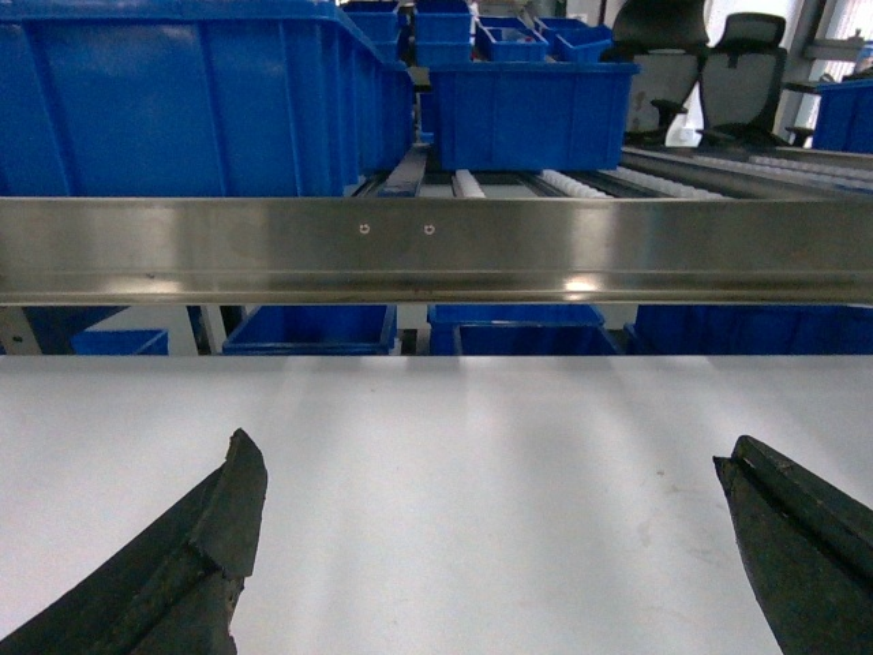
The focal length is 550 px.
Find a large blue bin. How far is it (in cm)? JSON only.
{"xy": [510, 116], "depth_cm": 93.8}
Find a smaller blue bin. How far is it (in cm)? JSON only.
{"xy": [298, 328], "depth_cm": 163.8}
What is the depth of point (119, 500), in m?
0.416
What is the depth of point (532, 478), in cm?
44.3
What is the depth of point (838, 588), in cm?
7.6
